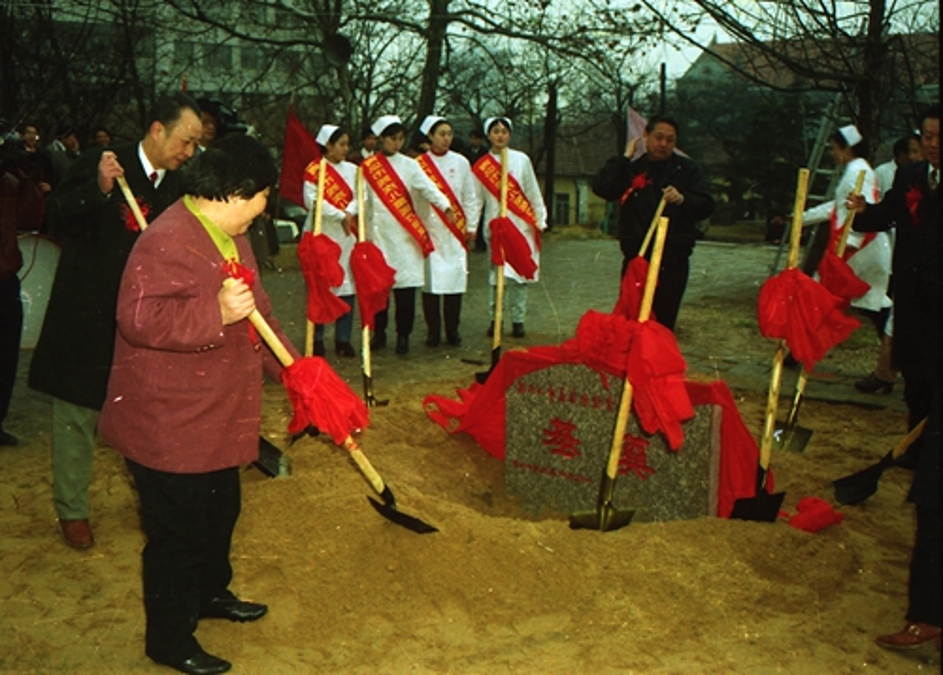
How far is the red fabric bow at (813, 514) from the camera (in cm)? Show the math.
Opposite edges: (789, 518), (843, 518)
True span ≈ 25.3 cm
Span in the image = 843 - 789 = 54 px
Focal length ≈ 1020 px
Depth = focal length · true span / span in the image = 1020 · 25.3 / 54 = 477.9 cm
